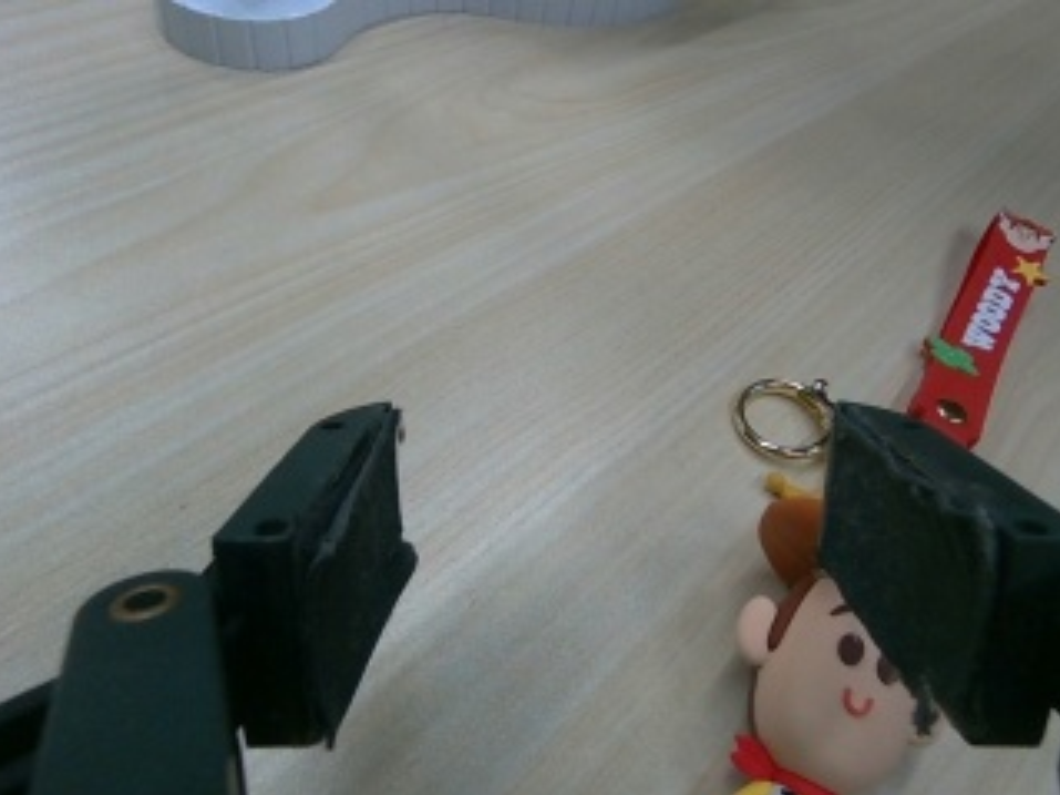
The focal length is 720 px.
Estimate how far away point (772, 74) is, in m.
0.28
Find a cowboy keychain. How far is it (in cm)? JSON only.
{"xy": [842, 720], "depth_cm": 10.6}
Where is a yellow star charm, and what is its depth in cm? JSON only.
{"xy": [1028, 267], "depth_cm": 20.4}
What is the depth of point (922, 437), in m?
0.09
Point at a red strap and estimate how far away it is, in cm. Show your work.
Pixel: (961, 354)
Opposite edges: (948, 313), (1010, 338)
Size in the image = √((1010 − 948)² + (338 − 313)²) = 67 px
Actual size ≈ 1.7 cm
Depth = focal length × actual size ÷ size in the image = 720 × 1.7 ÷ 67 = 18.3 cm
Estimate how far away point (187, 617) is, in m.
0.06
